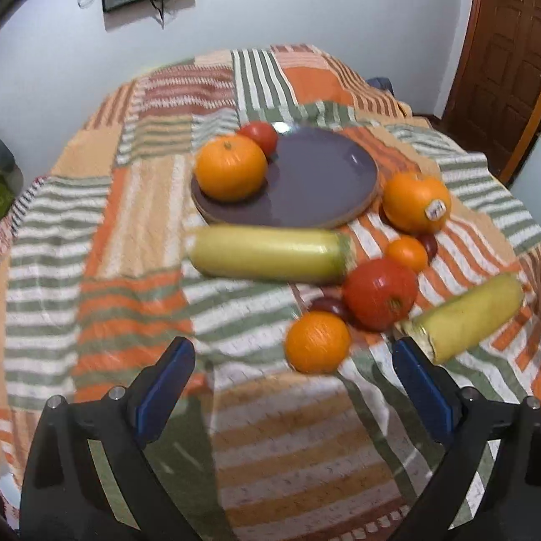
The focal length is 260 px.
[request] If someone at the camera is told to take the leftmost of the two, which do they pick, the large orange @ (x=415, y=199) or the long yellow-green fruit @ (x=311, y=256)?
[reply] the long yellow-green fruit
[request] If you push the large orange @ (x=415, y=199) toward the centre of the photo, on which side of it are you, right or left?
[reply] right
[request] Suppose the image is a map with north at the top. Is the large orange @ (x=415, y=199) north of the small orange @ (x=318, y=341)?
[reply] yes
